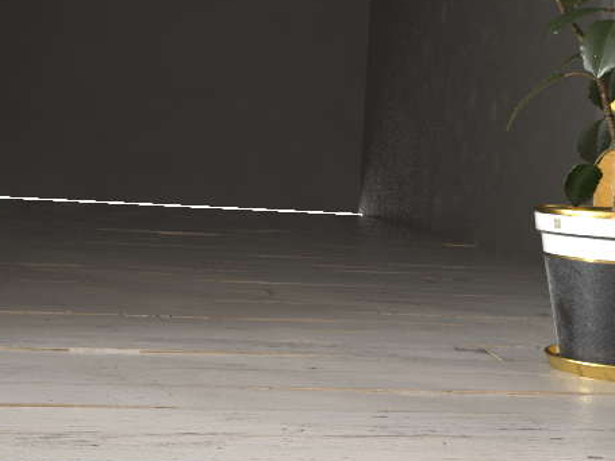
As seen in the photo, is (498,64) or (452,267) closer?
(452,267)

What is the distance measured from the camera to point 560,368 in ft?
7.11

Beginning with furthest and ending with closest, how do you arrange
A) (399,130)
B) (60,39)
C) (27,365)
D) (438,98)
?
1. (60,39)
2. (399,130)
3. (438,98)
4. (27,365)

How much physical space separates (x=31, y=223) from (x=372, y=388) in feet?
12.7

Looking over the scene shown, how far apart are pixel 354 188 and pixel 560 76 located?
21.0ft

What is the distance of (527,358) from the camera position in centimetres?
230

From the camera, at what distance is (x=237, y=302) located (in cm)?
296

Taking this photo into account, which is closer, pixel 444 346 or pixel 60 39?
pixel 444 346

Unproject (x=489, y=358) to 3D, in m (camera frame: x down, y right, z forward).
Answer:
(0.24, 0.35, 2.29)

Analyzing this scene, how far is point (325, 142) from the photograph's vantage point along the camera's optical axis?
859cm

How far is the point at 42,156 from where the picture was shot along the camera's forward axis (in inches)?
327

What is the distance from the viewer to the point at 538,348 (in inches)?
96.0

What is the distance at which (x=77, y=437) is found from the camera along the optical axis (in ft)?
4.96

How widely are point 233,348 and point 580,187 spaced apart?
2.41ft

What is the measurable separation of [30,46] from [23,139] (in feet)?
2.10

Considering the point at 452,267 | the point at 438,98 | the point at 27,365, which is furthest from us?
the point at 438,98

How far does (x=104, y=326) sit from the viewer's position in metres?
2.44

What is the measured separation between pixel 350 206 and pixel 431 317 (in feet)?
19.0

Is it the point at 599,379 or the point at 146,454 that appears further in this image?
the point at 599,379

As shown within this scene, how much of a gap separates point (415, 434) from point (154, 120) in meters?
6.98

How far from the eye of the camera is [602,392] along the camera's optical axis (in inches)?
77.6

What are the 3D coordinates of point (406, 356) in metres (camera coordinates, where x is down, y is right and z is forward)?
(0.23, 0.19, 2.27)

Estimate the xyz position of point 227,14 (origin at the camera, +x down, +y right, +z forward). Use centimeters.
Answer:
(-153, -57, 843)
